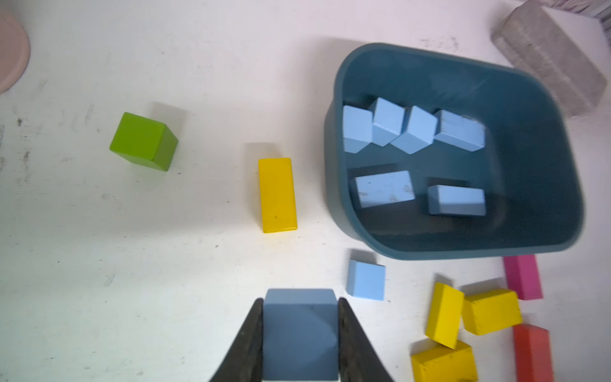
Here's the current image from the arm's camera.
the blue block at pixel 301,344 distance from viewpoint: 3.1 inches
viewer distance to pixel 355,229: 5.7 inches
distance between the blue block at pixel 301,344 and pixel 388,207: 6.9 inches
pixel 388,207 depth estimate: 8.8 inches
pixel 462,342 distance from viewpoint: 8.4 inches
pixel 186,194 distance to camera: 7.3 inches
